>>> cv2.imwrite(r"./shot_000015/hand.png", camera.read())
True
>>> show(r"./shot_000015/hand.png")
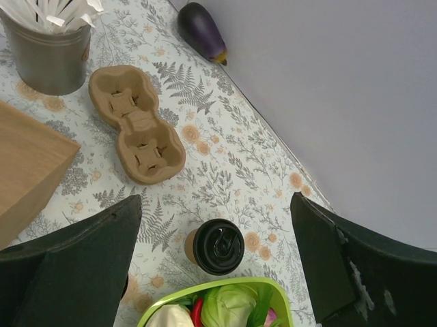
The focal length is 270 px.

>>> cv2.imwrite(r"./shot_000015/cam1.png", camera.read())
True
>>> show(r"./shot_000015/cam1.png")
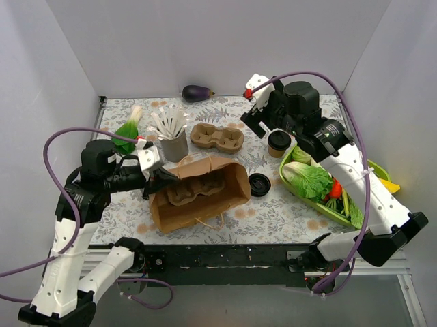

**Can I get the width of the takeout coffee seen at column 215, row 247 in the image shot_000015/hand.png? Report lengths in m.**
0.083 metres

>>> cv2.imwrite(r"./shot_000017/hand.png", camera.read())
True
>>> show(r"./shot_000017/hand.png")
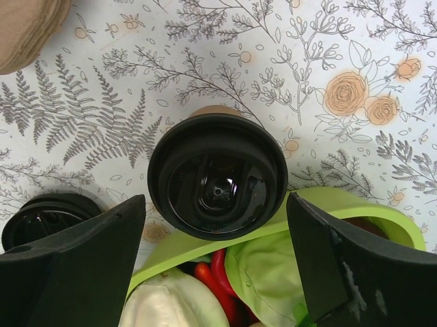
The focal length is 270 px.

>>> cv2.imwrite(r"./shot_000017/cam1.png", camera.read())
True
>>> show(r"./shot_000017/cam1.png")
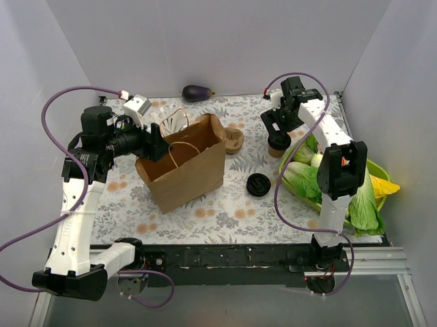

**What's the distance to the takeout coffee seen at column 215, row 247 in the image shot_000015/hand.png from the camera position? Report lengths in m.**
0.415 metres

